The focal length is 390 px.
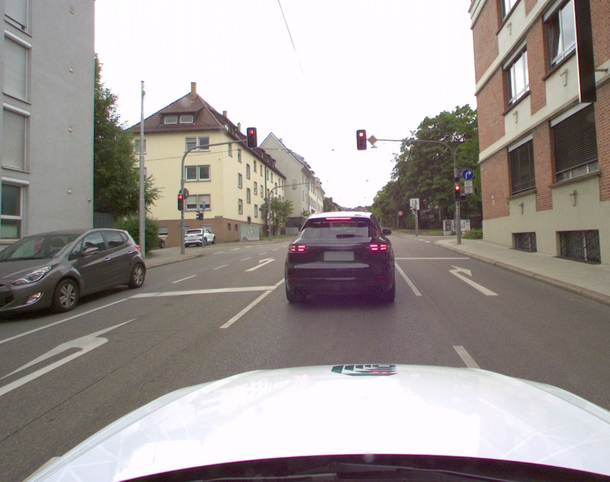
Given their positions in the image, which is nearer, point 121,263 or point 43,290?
point 43,290

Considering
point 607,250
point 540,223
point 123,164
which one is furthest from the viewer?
point 123,164

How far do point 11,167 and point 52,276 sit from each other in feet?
35.1

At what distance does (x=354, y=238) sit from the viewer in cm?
651

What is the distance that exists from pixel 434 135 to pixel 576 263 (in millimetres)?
33024

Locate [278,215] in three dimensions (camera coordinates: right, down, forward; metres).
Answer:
(-3.27, -3.57, 54.74)

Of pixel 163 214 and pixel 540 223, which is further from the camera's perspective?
pixel 163 214

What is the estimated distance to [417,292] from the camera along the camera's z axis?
782cm

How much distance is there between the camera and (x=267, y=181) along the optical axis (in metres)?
58.1

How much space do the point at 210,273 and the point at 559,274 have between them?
9862 mm

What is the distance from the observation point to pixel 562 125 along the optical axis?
37.5 ft

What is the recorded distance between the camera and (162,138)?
134 ft

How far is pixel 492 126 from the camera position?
17.6 meters

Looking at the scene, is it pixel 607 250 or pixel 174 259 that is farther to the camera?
pixel 174 259

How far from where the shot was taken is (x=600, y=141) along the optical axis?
9.35 metres

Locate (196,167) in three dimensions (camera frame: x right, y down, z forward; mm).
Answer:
(-10437, -7256, 40403)

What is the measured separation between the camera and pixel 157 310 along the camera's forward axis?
7.62 m

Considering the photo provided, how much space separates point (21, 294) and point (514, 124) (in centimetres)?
1635

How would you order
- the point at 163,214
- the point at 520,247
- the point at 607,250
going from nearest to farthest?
the point at 607,250 < the point at 520,247 < the point at 163,214

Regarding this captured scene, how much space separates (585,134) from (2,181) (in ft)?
65.0

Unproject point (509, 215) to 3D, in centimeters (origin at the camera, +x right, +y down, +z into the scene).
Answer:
(891, -108, 1598)

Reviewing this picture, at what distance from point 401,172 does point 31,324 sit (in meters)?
47.5

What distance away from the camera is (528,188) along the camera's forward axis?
1417 centimetres
